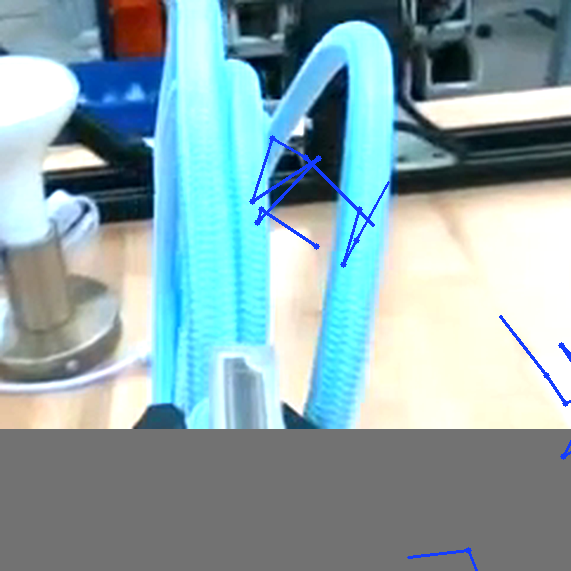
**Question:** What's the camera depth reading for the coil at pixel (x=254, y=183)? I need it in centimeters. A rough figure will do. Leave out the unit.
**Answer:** 11

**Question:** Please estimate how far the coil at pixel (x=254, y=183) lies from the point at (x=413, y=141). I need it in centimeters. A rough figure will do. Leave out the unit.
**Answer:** 56

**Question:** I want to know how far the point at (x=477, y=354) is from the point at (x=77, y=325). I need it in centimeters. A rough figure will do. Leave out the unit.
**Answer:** 24

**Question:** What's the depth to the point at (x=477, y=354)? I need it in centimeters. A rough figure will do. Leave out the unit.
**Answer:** 46

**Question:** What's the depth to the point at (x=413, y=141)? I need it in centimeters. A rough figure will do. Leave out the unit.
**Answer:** 66

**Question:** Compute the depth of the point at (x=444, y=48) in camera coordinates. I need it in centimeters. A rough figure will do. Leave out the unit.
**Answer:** 233

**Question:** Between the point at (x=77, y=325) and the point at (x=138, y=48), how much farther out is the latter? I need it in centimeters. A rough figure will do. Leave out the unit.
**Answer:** 226

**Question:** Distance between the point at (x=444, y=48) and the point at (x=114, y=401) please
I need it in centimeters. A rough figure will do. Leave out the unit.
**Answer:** 206

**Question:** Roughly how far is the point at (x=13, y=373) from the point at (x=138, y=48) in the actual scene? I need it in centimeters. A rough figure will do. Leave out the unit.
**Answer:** 241

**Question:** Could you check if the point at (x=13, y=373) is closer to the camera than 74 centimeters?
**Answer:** yes

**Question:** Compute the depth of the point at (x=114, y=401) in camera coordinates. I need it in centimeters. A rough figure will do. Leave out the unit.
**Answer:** 43

